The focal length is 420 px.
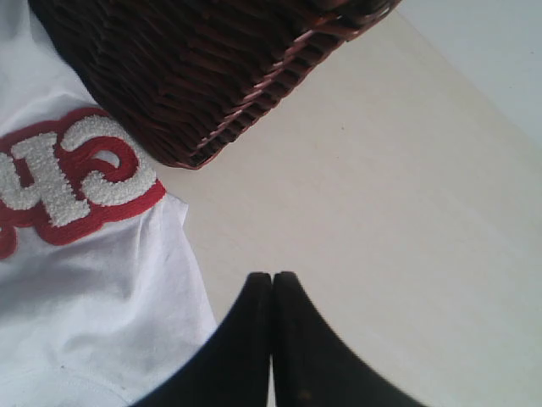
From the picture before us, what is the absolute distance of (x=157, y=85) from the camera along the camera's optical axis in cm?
24.8

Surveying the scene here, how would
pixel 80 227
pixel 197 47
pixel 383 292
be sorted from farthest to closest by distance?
pixel 383 292, pixel 80 227, pixel 197 47

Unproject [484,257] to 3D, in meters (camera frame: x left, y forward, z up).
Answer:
(-0.240, 0.471, -0.077)

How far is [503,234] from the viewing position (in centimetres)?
49.7

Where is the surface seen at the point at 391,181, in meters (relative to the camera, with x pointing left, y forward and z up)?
(-0.127, 0.436, 0.007)

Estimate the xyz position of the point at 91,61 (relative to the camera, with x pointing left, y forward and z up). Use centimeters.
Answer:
(11.7, 27.6, 8.3)

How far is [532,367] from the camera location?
46.0cm

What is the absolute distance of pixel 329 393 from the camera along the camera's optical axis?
6.3 cm

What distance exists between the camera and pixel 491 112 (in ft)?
1.80

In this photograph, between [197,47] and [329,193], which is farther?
[329,193]

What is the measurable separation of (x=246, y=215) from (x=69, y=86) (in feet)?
0.54

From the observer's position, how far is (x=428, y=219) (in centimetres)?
44.7

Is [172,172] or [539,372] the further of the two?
[539,372]

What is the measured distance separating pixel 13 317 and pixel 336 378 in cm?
26.0

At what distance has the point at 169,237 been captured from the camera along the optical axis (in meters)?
0.32

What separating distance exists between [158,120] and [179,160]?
41mm

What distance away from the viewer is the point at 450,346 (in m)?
0.41

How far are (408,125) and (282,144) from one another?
0.17 m

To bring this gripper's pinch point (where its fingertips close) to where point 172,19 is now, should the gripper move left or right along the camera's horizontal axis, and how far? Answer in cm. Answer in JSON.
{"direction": "left", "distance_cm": 4.7}

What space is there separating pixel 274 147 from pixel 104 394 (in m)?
0.23

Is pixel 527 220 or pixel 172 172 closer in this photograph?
pixel 172 172

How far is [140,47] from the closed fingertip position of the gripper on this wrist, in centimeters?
17.1

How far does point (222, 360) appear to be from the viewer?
0.242 feet

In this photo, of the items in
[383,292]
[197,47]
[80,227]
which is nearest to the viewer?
[197,47]

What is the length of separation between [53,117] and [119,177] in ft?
0.20

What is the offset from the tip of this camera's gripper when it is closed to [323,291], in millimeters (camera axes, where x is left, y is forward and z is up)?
(-45, 245, -56)

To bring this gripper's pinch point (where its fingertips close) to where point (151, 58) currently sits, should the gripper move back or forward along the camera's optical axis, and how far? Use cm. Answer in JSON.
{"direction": "forward", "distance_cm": 11.0}
